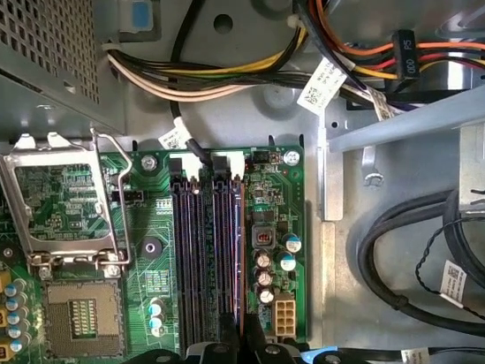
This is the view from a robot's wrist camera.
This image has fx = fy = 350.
The span of the open CPU socket at (x=83, y=319) from edge to edge is 1.6 inches.
The depth at the metal bracket at (x=329, y=177) is 7.2 inches.
The distance from the camera to the open CPU socket at (x=83, y=319) is 7.2 inches.
